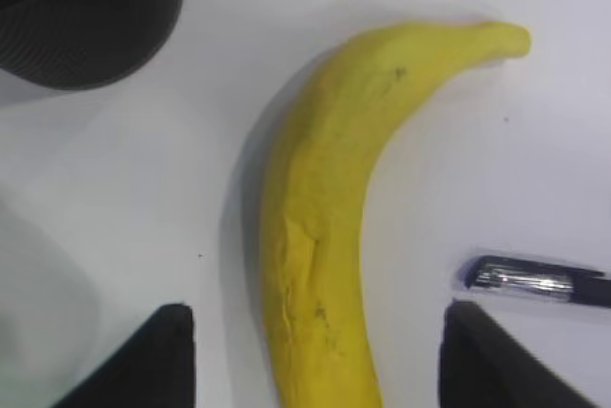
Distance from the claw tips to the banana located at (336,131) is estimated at 10.3 centimetres.
